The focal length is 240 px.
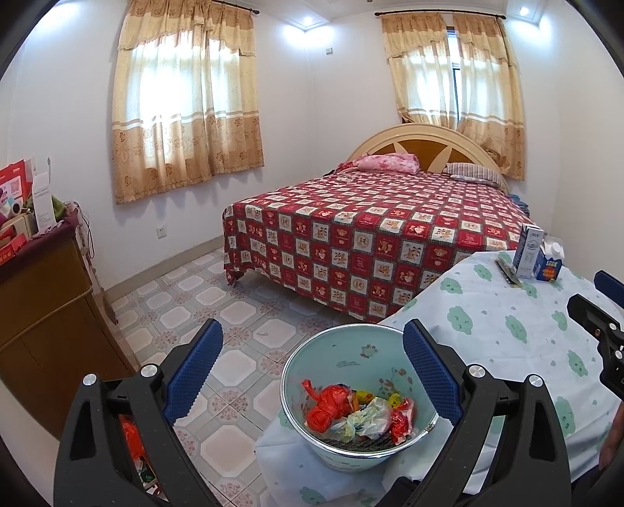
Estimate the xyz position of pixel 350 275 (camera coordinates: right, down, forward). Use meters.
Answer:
(0.162, 0.082, 1.012)

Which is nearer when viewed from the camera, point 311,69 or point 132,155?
point 132,155

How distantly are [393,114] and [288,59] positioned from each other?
60.32 inches

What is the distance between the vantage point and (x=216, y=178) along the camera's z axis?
2.08 meters

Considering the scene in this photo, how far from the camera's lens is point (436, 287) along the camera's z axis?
459mm

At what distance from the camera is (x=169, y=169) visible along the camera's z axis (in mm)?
1617

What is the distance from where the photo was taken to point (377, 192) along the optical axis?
53.21 inches

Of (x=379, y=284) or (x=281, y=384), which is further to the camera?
(x=379, y=284)

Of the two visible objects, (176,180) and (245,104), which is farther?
(245,104)

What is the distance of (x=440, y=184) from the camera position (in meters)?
1.69

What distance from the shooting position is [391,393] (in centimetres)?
39.0

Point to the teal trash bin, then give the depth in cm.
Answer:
(351, 390), 38.1 cm

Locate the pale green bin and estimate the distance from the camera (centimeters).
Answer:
(331, 351), 38.7 centimeters

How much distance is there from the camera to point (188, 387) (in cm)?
7.7

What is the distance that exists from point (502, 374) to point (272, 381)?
0.91 meters

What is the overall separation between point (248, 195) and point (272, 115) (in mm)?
985

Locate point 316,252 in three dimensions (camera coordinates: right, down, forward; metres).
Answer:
(0.020, -0.019, 1.074)

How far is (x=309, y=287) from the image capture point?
119.3 cm

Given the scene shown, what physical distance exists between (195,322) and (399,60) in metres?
3.24
